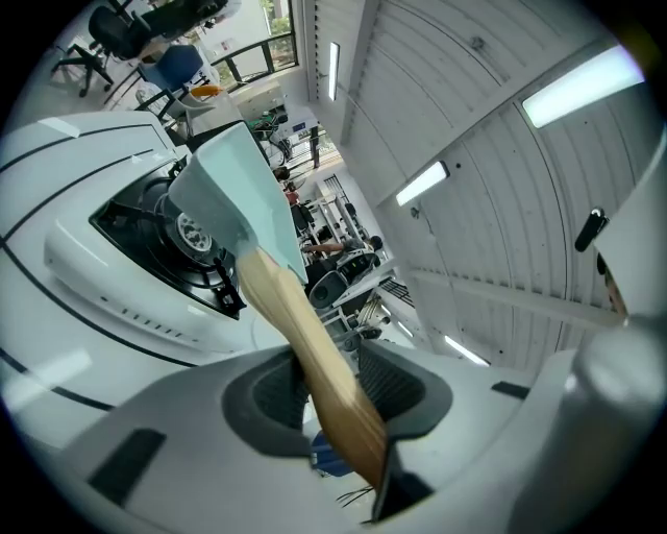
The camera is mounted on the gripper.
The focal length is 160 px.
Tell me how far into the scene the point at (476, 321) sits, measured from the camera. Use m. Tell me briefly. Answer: Somewhere near 2.08 metres.
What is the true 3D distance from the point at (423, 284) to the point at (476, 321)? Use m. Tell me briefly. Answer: About 1.53 metres apart.
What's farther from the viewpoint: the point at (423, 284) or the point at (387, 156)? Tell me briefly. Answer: The point at (423, 284), I'd say.
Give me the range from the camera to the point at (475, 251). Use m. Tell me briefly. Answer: I'd say 1.71 metres.
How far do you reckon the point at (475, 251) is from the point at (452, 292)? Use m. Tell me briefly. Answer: 1.09 metres
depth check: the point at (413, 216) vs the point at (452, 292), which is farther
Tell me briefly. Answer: The point at (452, 292) is deeper.
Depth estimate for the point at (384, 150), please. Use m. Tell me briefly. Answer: 2.42 metres.
